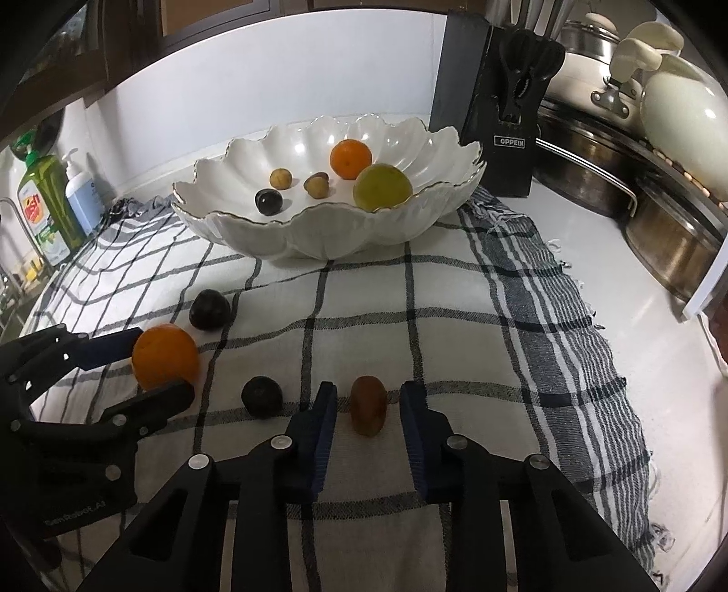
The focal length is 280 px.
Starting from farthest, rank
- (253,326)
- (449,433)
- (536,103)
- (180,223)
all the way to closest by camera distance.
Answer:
(180,223)
(536,103)
(253,326)
(449,433)

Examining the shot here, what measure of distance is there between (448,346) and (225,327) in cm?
14.3

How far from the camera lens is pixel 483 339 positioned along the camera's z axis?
0.518ft

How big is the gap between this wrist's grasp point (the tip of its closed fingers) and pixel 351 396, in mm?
11

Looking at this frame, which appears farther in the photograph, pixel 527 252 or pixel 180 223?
pixel 180 223

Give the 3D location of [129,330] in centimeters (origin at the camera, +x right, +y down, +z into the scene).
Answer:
(-15.5, 1.1, 13.3)

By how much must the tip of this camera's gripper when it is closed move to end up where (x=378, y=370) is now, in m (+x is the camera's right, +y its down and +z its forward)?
(0.005, -0.006, 0.019)

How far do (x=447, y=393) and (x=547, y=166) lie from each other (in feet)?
1.194

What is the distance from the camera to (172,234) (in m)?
0.267

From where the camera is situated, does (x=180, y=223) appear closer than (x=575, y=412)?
No

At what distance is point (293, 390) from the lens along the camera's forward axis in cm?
14.2

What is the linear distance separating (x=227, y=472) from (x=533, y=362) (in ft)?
0.528

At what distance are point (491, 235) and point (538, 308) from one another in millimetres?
86

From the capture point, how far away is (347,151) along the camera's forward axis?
0.868ft

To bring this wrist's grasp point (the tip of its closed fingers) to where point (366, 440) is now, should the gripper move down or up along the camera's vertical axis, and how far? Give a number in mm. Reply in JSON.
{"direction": "down", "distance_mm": 23}

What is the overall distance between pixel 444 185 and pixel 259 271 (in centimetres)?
15.0

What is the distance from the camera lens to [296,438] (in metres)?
0.081

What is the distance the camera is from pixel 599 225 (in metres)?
0.255

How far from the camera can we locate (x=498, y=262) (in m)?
0.202

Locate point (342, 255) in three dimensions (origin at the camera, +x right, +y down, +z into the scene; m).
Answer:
(-0.016, -0.037, 0.176)

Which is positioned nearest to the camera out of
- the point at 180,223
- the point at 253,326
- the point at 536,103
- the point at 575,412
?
the point at 575,412

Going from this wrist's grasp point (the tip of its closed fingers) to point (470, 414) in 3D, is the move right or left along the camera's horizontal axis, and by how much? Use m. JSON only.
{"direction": "right", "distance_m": 0.050}

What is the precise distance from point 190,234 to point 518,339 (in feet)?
1.072

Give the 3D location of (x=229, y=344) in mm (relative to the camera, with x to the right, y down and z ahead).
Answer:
(-88, 20, 163)

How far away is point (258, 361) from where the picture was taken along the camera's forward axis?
0.154m

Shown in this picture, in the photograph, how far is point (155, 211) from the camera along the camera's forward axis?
0.325 meters
